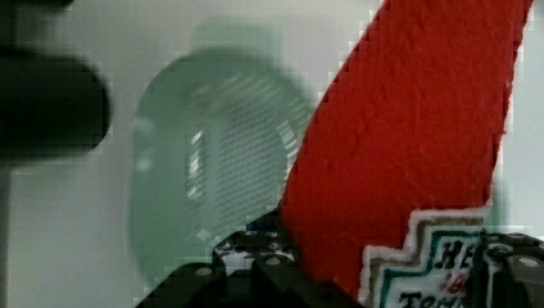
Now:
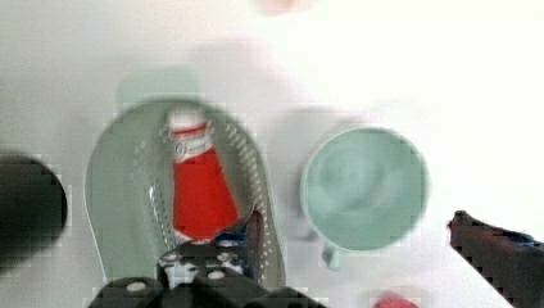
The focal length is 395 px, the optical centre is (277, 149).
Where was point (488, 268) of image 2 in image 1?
on the gripper
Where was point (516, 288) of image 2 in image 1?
on the gripper
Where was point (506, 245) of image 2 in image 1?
on the gripper
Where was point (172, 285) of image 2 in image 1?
on the gripper
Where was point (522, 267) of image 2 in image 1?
on the gripper
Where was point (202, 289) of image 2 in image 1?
on the gripper
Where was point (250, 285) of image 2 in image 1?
on the gripper
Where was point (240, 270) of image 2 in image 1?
on the gripper
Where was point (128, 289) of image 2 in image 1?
on the gripper
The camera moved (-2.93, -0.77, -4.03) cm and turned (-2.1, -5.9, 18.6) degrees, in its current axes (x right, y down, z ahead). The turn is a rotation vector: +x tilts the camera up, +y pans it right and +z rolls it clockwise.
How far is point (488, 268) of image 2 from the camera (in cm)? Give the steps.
In image 1: it moves with the camera, so can't triangulate
Depth by eye ~ 14.2 cm
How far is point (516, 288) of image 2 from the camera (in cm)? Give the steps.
In image 1: it moves with the camera, so can't triangulate
Depth by eye ~ 12.5 cm
